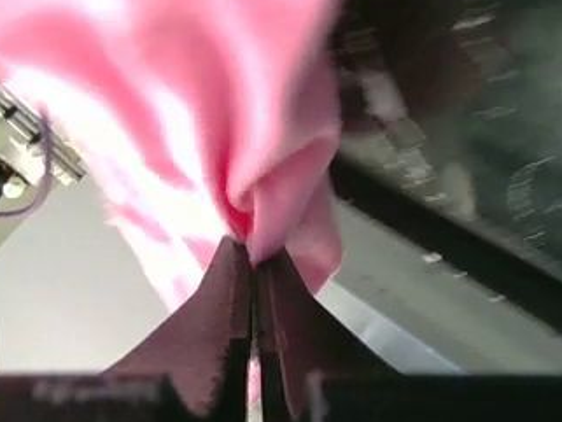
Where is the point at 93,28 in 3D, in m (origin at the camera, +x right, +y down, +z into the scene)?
(-0.035, -0.034, 0.125)

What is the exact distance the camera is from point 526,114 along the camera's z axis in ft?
0.370

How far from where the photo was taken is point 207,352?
0.276ft

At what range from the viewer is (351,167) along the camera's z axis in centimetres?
20.1

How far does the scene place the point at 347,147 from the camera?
0.188 meters

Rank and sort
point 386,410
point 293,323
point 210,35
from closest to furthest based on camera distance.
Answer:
point 386,410 < point 293,323 < point 210,35

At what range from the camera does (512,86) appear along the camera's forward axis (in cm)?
10.9

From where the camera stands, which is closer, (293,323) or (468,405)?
(468,405)

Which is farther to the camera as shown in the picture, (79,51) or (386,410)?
(79,51)

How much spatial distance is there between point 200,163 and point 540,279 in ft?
0.312

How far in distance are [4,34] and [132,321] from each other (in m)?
2.168

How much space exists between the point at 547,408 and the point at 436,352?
31.0 cm

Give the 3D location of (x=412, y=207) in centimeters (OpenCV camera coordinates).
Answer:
(3.7, -0.1, 19.3)

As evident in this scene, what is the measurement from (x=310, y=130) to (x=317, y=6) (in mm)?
27

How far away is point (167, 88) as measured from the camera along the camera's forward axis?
0.408 feet

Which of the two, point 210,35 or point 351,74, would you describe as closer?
point 210,35

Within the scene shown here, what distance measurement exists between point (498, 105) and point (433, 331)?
7.66 inches

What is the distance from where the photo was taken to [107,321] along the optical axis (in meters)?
2.203

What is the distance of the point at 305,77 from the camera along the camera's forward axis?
11.7cm

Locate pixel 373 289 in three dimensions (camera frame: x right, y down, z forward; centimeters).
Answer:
(4.1, 3.5, 31.0)

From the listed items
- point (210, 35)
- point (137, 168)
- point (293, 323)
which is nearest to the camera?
point (293, 323)

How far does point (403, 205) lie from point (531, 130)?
0.084 m

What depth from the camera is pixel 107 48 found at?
126 millimetres
